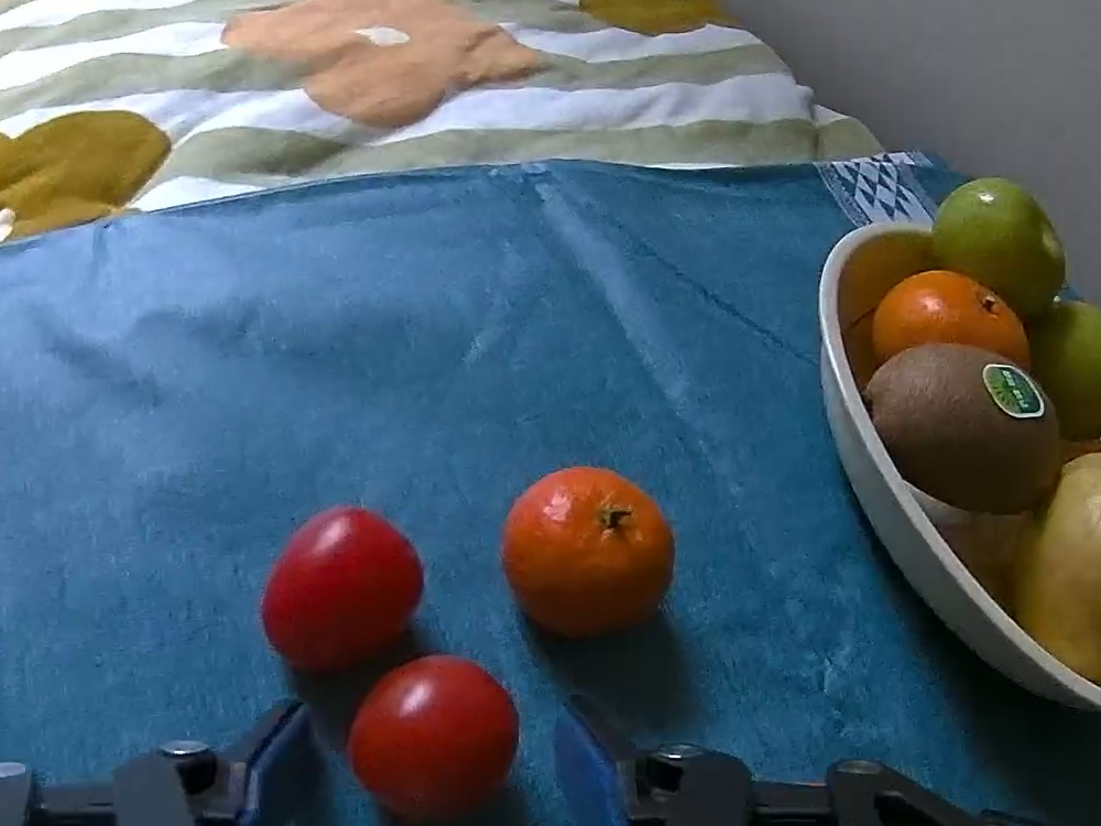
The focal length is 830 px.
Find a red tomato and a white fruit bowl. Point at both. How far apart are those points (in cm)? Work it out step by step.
Red tomato: at (347, 582), depth: about 16.1 cm
White fruit bowl: at (873, 258), depth: about 24.4 cm
Offset in the image plane: about 19.9 cm
Depth offset = 24.4 - 16.1 = 8.3 cm
Straight-line distance = sqrt(offset in the image plane^2 + depth offset^2) = sqrt(19.9^2 + 8.3^2) = 21.6 cm
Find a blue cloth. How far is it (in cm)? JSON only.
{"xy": [96, 427], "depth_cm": 19.6}
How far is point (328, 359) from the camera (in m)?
0.219
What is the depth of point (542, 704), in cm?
17.8
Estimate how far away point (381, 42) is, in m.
0.664
